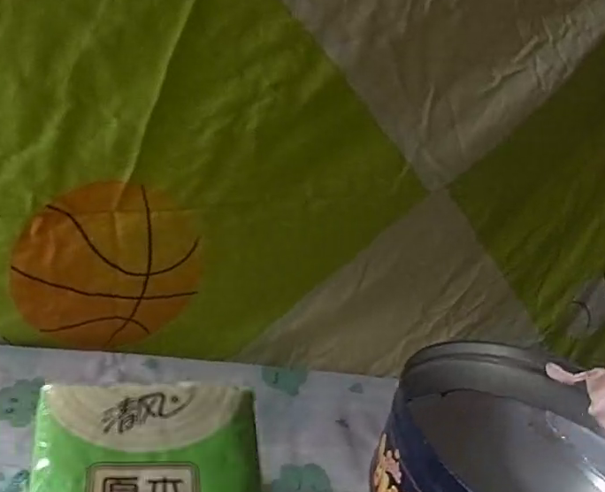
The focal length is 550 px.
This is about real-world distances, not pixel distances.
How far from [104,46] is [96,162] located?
8.4cm

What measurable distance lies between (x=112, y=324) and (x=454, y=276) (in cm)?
30.1

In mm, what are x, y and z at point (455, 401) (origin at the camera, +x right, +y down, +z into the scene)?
(133, 120, 431)

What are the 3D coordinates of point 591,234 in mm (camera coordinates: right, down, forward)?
(292, -29, 490)

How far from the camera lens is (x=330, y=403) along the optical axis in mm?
424

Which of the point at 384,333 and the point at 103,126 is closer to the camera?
the point at 103,126

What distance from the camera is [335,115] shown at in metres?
0.387

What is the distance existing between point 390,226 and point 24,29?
30.8 cm

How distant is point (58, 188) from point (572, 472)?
45.4 cm

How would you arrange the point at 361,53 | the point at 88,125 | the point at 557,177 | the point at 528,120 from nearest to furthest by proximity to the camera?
the point at 88,125 → the point at 361,53 → the point at 528,120 → the point at 557,177

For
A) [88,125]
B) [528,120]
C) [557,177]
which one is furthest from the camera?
[557,177]

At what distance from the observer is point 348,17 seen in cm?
36.7

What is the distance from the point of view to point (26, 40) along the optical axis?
0.322m

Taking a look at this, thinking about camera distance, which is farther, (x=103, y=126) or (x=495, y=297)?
(x=495, y=297)

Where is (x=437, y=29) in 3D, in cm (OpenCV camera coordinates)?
(11.1, -16.7, 38.6)

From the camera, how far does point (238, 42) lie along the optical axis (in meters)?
0.356

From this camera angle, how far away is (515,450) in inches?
15.57

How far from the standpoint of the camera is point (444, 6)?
0.382 m

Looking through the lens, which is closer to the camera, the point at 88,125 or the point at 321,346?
the point at 88,125

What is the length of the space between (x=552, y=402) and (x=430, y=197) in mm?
210

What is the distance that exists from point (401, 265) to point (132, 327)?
233 millimetres

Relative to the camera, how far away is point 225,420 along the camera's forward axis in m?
0.109

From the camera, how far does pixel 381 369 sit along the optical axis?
49.5 cm
